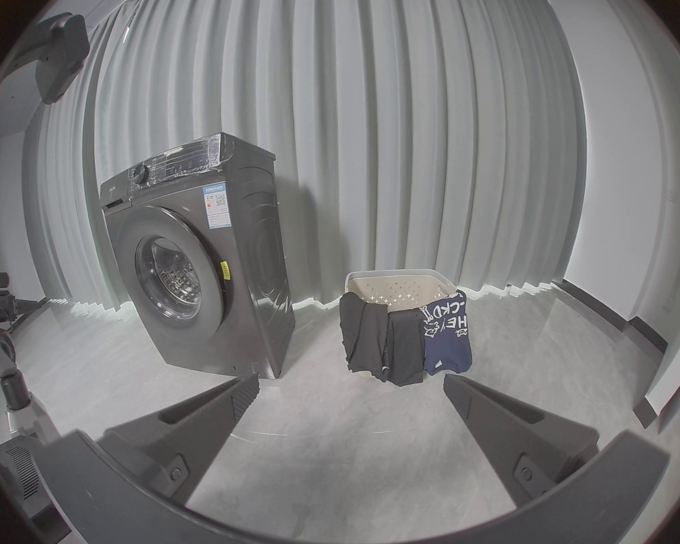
### Can you tell how far point (345, 218) is from the camera?
~105.7 cm.

### Can you tell how far point (294, 147) is from the camera?
~91.2 cm.

### Can you tell how far point (399, 371) is from the camera?
~59.1 cm.

### Can you tell how far point (320, 337) is from the camera?
~95.5 cm.

### Can you tell how far point (498, 147) is from the camera?
~83.0 cm.

